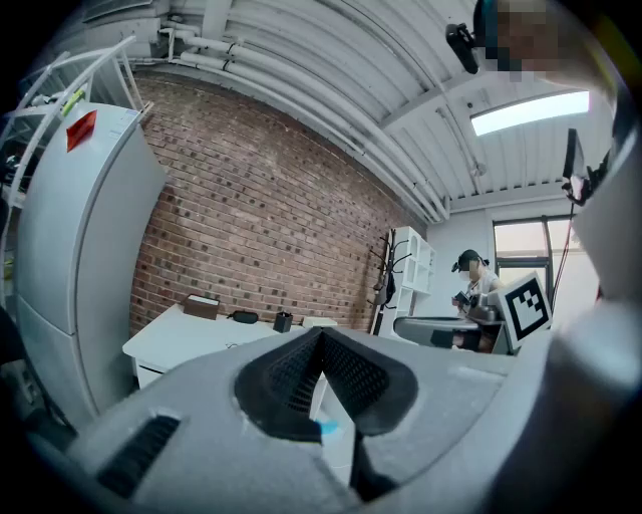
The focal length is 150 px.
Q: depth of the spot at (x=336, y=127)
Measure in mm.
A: 1230
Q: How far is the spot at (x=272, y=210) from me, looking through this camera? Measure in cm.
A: 108.2
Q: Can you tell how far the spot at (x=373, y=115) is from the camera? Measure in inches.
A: 50.3
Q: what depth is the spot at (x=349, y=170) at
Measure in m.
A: 1.522
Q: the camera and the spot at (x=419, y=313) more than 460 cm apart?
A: No.
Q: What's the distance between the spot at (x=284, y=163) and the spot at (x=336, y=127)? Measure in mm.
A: 670
